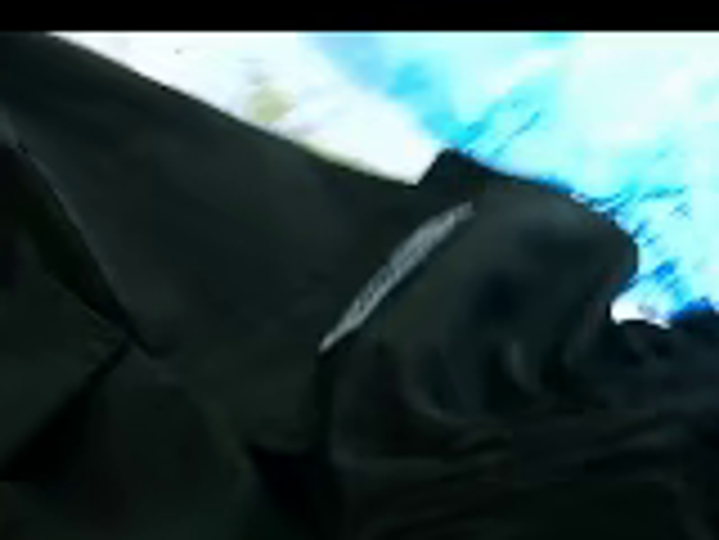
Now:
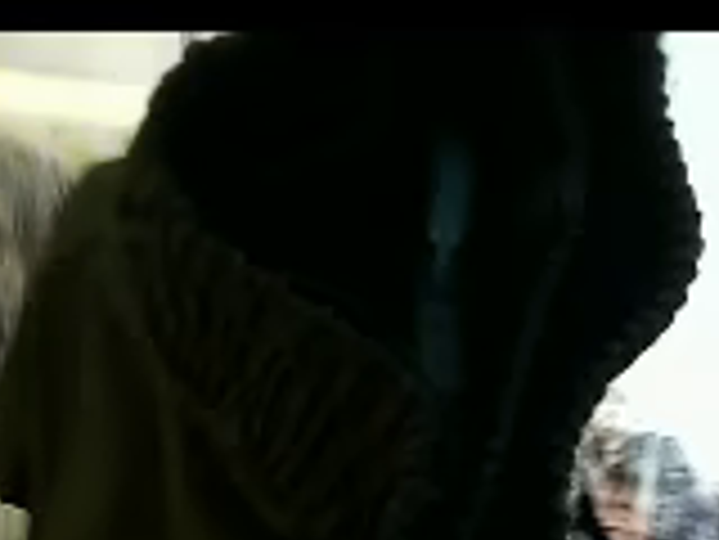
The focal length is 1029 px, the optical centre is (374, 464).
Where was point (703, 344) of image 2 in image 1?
out of view
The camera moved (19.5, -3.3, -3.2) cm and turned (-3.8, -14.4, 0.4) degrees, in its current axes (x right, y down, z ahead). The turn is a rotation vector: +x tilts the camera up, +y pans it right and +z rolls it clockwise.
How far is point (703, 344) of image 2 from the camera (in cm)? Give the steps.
In image 1: out of view, so can't triangulate
Depth by eye ≈ 27.6 cm
